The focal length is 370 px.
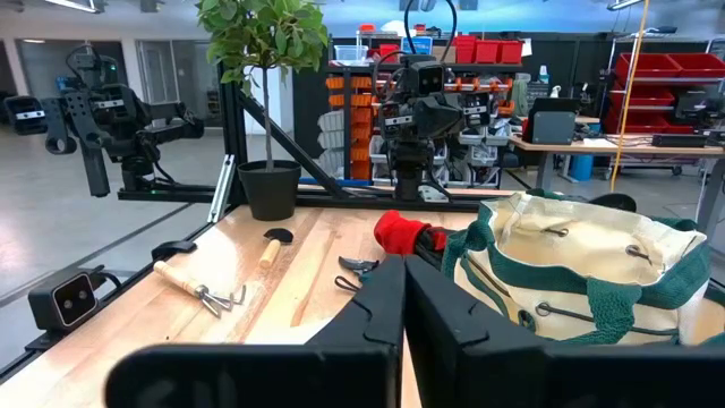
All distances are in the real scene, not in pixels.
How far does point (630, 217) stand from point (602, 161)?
12.779 feet

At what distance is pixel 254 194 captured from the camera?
2.261 feet

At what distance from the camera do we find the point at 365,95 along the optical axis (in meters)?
2.742

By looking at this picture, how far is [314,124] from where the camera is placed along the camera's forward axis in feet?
10.275

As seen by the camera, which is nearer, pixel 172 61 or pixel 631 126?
pixel 631 126

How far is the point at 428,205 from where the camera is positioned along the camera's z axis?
2.502 feet

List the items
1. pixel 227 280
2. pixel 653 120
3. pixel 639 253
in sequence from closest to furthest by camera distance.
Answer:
pixel 639 253 → pixel 227 280 → pixel 653 120

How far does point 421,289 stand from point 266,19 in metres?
0.608

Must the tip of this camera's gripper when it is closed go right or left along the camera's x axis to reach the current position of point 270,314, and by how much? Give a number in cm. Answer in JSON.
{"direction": "left", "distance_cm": 11.8}

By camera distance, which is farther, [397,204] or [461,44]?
[461,44]

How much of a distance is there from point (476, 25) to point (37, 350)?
4465mm

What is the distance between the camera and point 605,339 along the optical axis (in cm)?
19.3

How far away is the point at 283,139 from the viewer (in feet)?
2.462

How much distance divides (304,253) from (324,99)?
8.560ft

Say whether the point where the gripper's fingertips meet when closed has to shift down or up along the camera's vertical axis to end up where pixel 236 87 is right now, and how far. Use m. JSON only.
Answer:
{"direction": "up", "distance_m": 0.247}

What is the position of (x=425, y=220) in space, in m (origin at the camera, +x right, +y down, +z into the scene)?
(0.117, 0.027, 0.711)

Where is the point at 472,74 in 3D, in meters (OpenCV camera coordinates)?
(0.620, -0.759, 2.096)

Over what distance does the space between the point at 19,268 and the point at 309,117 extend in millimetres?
2170

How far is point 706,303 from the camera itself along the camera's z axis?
437mm

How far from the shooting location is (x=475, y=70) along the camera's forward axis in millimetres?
2068

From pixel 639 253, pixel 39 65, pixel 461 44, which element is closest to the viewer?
pixel 639 253

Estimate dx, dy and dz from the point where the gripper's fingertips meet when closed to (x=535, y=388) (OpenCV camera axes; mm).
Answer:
(7, 0, -72)

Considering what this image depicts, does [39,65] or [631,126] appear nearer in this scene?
[631,126]

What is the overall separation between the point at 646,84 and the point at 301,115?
3.361 metres

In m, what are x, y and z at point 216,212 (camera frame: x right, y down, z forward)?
(-0.285, 0.012, 0.703)

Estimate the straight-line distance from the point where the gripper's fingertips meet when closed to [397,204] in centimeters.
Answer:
66.0

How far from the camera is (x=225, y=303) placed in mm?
433
